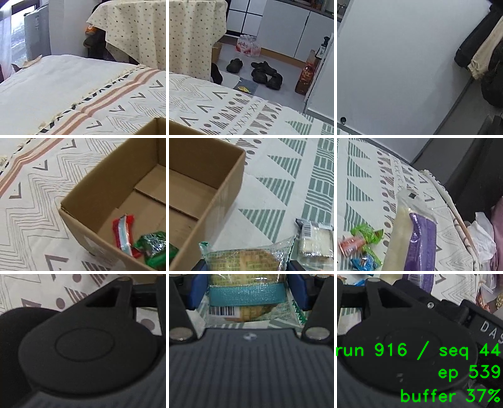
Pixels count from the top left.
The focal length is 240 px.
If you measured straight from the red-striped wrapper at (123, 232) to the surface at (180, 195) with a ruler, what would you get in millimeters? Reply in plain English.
The direct distance between the red-striped wrapper at (123, 232) and the surface at (180, 195) works out to 109 mm.
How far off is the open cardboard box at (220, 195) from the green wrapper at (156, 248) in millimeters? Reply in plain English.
The estimated distance from the open cardboard box at (220, 195) to the green wrapper at (156, 248) is 97 mm.
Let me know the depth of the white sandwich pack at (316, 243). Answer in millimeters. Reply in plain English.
The camera's distance to the white sandwich pack at (316, 243) comes out to 335 mm.
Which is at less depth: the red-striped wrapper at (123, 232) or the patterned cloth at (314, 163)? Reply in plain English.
Measured from the camera, the closer of the red-striped wrapper at (123, 232) and the patterned cloth at (314, 163) is the red-striped wrapper.
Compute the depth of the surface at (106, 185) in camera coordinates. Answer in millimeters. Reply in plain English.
Relative to the camera, the surface at (106, 185) sits at a depth of 263 mm.
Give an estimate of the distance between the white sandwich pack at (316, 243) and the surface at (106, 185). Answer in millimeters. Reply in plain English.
A straight line from the white sandwich pack at (316, 243) to the surface at (106, 185) would be 306 mm long.
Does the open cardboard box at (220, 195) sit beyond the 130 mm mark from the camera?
yes
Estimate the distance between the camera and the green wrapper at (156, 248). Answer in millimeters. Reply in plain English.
The camera sees the green wrapper at (156, 248) at a depth of 252 mm.
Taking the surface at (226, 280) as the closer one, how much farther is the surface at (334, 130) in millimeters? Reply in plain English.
Along the optical axis, the surface at (334, 130) is offset behind the surface at (226, 280) by 471 mm.
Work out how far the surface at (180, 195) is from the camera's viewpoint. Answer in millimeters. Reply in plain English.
By my estimate, the surface at (180, 195) is 348 mm from the camera.
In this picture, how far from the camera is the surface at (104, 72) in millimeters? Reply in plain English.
The distance from the camera to the surface at (104, 72) is 581 mm.
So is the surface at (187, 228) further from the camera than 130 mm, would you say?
yes
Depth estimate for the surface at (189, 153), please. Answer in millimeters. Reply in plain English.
The surface at (189, 153) appears at a camera distance of 338 mm.
